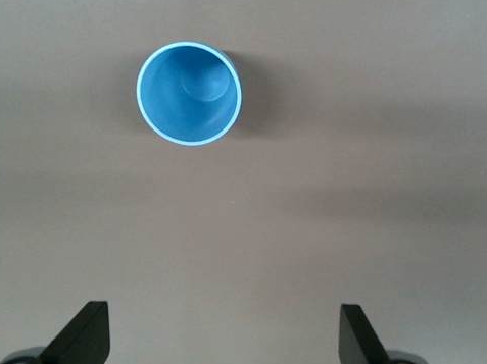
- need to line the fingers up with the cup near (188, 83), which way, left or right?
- Left.
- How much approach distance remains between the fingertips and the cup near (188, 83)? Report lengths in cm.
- 24.6 cm.
